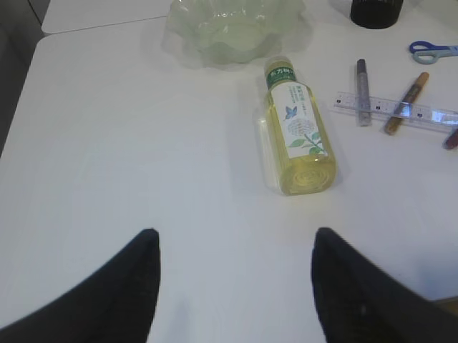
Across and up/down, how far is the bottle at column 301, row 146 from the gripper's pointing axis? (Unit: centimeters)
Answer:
right: 7.3, down: 4.9
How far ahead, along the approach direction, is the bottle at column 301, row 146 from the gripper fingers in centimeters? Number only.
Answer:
25.5
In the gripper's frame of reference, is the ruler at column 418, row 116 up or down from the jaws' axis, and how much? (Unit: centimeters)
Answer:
down: 3.9
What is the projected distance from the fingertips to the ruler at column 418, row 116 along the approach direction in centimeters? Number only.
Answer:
34.9
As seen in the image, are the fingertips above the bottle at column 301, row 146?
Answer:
no
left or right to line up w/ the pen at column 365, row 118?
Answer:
right
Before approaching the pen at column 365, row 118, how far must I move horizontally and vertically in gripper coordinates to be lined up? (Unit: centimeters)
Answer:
right: 17.5, down: 4.4
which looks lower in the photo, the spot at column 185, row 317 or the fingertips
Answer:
the spot at column 185, row 317
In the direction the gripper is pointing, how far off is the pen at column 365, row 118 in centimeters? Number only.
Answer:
35.7
